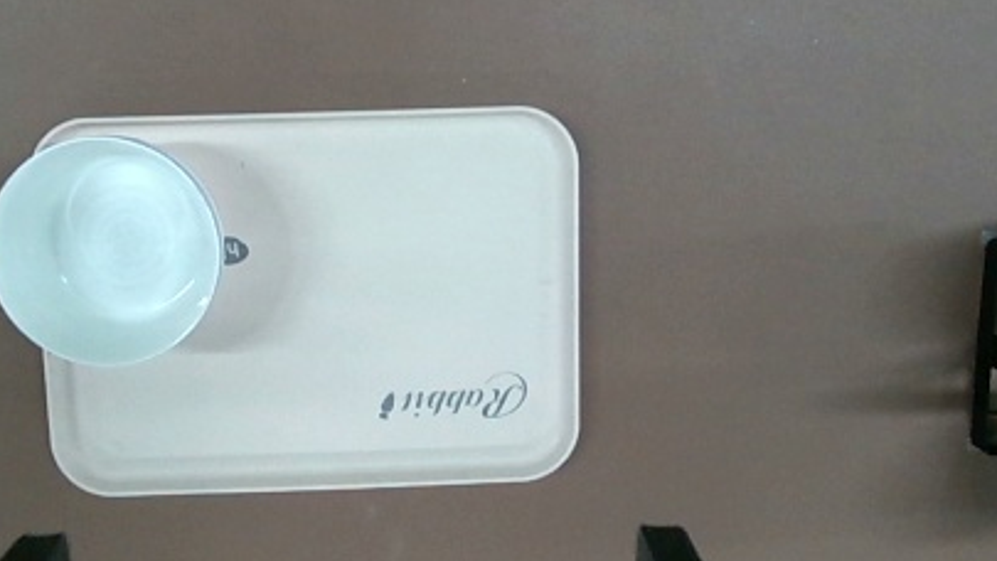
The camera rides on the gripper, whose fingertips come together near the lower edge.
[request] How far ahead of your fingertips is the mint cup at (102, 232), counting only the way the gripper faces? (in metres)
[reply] 0.367 m
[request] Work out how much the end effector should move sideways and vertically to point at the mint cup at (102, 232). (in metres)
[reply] left 0.166 m / up 0.005 m
